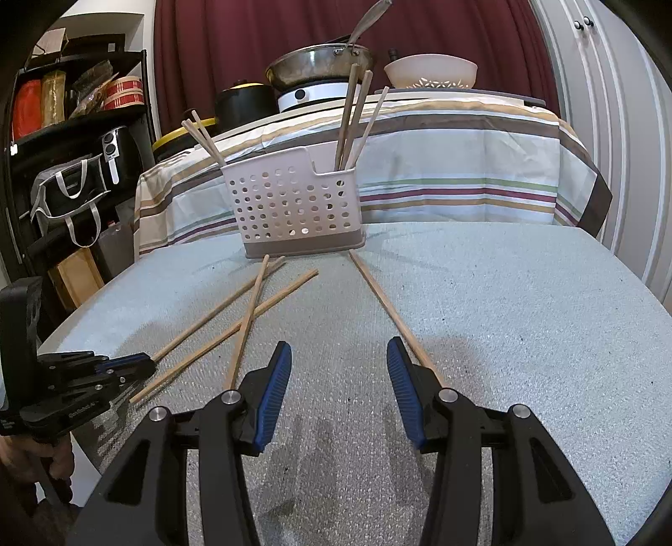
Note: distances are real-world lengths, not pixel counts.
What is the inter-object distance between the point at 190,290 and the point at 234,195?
0.494 feet

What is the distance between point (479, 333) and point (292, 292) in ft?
0.62

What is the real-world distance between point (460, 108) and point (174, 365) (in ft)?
1.88

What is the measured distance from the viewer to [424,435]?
0.210 feet

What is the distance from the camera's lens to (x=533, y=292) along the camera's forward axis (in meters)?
0.20

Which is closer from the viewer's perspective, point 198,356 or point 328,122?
point 198,356

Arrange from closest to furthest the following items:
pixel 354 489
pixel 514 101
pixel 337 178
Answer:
pixel 354 489
pixel 337 178
pixel 514 101

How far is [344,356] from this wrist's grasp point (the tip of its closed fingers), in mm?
57

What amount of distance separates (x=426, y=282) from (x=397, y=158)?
0.31 metres

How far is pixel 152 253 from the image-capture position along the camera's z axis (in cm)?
56.5

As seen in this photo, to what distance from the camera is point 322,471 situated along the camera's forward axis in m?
0.11

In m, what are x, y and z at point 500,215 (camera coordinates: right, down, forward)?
(0.322, -0.135, 0.426)

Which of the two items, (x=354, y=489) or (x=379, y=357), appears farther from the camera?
(x=379, y=357)

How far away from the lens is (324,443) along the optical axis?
12.6 cm

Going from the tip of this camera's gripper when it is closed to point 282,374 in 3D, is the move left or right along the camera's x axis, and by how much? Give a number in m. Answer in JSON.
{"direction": "left", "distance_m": 0.025}

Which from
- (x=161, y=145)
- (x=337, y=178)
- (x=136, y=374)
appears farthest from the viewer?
(x=161, y=145)

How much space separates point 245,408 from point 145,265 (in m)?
0.60

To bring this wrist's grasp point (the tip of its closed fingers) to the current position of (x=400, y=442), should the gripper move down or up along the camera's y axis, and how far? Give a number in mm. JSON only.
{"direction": "down", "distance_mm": 51}

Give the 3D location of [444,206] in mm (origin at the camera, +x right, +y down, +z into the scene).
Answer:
(208, -153, 460)

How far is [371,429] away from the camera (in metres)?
0.13

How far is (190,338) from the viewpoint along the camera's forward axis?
0.23 m

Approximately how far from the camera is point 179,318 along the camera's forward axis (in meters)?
0.26

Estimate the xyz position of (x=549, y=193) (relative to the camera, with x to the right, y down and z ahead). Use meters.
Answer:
(0.405, -0.172, 0.344)

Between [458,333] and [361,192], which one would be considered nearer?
[458,333]

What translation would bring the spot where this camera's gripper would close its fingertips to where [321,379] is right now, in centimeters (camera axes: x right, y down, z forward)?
(-1.3, 3.0, 3.9)

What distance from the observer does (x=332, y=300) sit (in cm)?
24.9

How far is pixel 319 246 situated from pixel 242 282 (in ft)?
0.38
